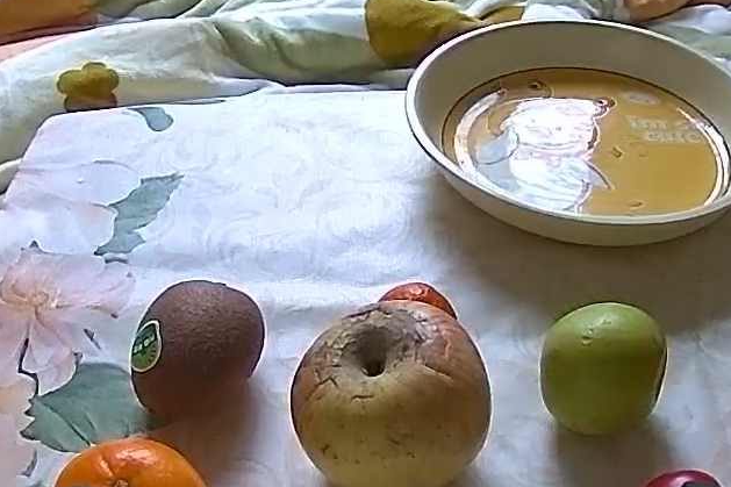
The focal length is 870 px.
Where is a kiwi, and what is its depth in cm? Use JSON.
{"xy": [198, 345], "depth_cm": 32.5}
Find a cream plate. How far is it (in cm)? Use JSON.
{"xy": [481, 57], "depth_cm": 49.6}
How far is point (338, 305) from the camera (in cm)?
38.7
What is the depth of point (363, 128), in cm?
48.6
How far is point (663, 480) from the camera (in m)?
0.29
